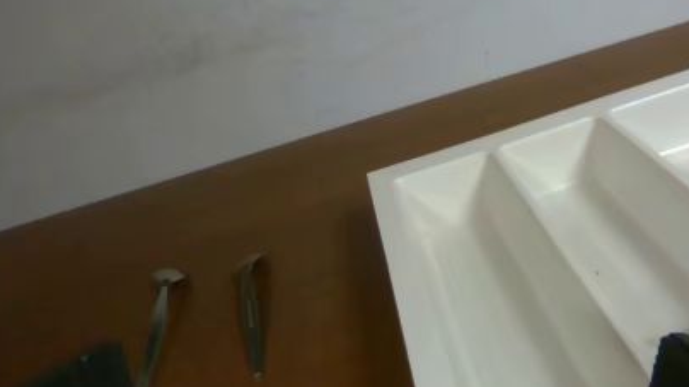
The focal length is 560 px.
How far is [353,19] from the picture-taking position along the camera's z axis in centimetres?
57.1

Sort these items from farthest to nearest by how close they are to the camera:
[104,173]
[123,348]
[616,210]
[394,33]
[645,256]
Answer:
[104,173]
[394,33]
[123,348]
[616,210]
[645,256]

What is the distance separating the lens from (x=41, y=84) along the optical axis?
0.601m

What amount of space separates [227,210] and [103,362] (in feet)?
1.506

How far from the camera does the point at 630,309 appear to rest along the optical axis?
294 millimetres

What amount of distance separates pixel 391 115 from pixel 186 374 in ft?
1.146

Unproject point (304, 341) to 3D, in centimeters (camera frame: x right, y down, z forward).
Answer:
(-2.4, 9.4, 36.0)

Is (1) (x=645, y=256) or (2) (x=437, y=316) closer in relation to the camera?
(2) (x=437, y=316)

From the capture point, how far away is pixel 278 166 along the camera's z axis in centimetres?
59.6

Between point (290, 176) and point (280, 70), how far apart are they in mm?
120

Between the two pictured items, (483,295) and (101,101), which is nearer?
(483,295)

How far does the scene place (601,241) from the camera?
13.54 inches

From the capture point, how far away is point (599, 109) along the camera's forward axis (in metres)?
0.382

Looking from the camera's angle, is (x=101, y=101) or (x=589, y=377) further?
(x=101, y=101)

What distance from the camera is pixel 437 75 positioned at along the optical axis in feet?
1.975

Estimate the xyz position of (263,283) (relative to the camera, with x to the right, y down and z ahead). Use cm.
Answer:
(-6.0, 6.8, 42.7)

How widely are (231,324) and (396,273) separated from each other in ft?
0.494

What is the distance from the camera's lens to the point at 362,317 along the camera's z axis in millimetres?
360

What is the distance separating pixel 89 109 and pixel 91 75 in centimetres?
3.9

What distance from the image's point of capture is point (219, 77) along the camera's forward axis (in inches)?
23.62

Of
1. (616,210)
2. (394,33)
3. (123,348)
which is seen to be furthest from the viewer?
(394,33)

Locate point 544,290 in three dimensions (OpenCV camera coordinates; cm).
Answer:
(11.8, 5.7, 31.8)

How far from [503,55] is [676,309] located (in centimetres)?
37.5
